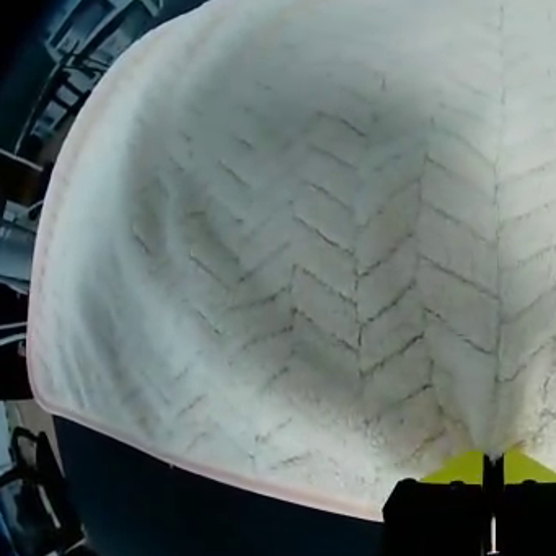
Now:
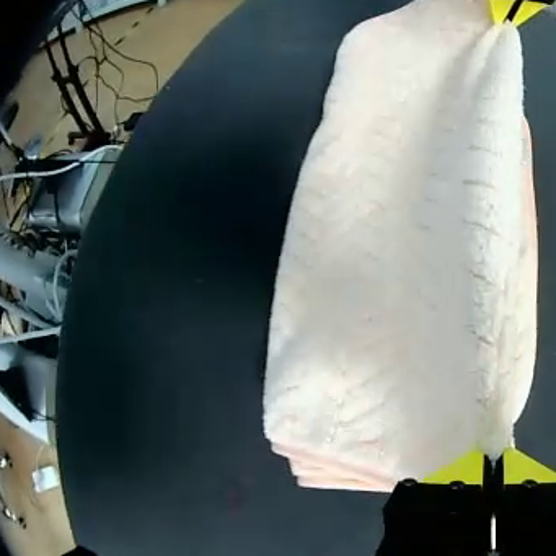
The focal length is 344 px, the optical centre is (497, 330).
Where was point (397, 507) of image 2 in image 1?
on the gripper
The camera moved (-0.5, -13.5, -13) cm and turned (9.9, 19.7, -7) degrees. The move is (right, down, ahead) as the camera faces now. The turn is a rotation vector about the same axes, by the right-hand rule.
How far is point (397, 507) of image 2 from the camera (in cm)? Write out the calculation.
In image 1: it moves with the camera, so can't triangulate
Depth ≈ 7.5 cm
